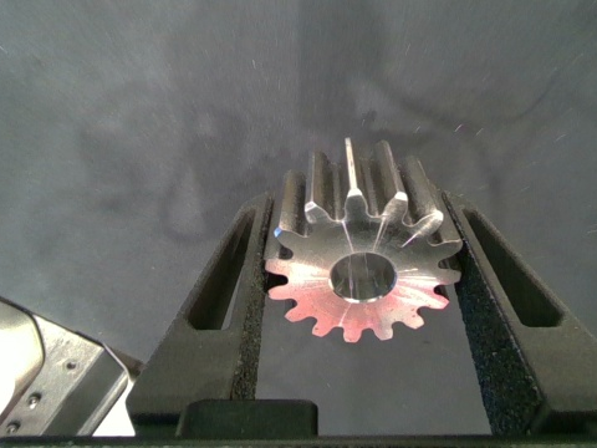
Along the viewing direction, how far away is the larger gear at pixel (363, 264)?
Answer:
About 4.1 inches.
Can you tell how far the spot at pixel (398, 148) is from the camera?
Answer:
About 6.8 inches.
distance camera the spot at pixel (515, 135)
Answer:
About 6.7 inches.
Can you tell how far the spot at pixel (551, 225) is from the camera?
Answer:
About 7.6 inches.
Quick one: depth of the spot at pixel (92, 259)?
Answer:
About 8.1 inches.
